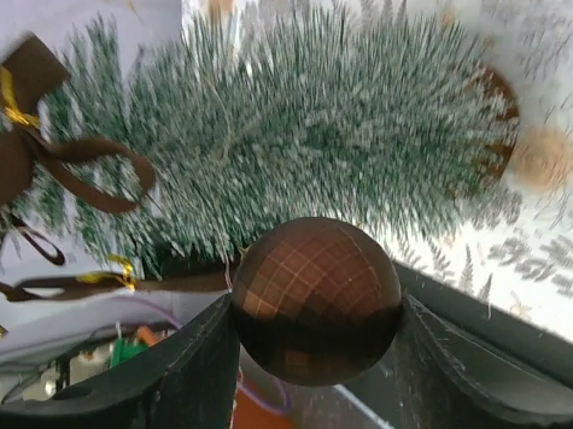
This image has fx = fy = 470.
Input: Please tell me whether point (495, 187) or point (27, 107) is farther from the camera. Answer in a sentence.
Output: Point (495, 187) is further away.
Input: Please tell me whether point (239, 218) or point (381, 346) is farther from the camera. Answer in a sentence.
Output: Point (239, 218) is further away.
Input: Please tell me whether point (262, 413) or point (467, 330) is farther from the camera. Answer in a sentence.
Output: Point (262, 413) is further away.
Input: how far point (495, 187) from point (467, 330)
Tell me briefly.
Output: Estimated: 116 mm.
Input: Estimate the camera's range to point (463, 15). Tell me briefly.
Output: Approximately 330 mm.
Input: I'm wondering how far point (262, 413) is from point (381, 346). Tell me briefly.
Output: Estimated: 510 mm.
